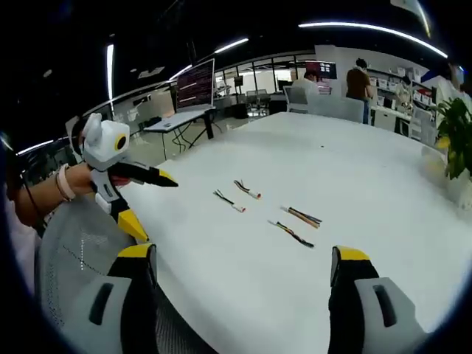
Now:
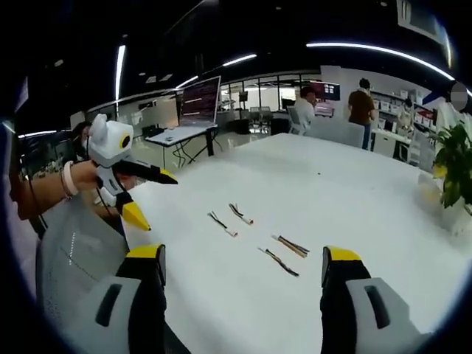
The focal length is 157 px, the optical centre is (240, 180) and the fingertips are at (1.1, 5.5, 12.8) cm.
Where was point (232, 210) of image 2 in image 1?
[238, 186]
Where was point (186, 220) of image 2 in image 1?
[191, 202]
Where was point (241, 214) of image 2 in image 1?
[247, 189]
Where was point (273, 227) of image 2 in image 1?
[282, 199]
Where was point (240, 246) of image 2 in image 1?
[249, 220]
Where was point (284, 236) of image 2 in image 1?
[294, 207]
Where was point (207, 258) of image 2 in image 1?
[215, 236]
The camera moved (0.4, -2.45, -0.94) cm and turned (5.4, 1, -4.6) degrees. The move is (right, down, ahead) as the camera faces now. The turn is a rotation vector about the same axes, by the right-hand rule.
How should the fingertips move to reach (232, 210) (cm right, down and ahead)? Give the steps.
Match in image 1: (238, 186)
Lens distortion: small
Corrected for the turn = (238, 186) rotated by (-5.4, -1, 4.6) degrees = (234, 201)
Disparity in y = 201 − 210 = -9 px, too small to triangulate
Estimated depth ≈ 37.2 cm
Right of the camera ≈ -1.9 cm
Down from the camera ≈ 7.3 cm
Offset = (right, down, depth) − fingertips = (-1.9, 7.3, 37.2) − (1.1, 5.5, 12.8) = (-3.0, 1.8, 24.4) cm
Is that point where the fingertips would close? no
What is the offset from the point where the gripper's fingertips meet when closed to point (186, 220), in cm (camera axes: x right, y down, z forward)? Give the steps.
Match in image 1: (191, 202)
Lens distortion: small
Corrected for the turn = (191, 202) rotated by (-5.4, -1, 4.6) degrees = (185, 213)
Disparity in y = 213 − 220 = -7 px, too small to triangulate
Estimated depth ≈ 34.5 cm
Right of the camera ≈ -12.6 cm
Down from the camera ≈ 9.6 cm
Offset = (right, down, depth) − fingertips = (-12.6, 9.6, 34.5) − (1.1, 5.5, 12.8) = (-13.7, 4.1, 21.7) cm
Is that point where the fingertips would close? no
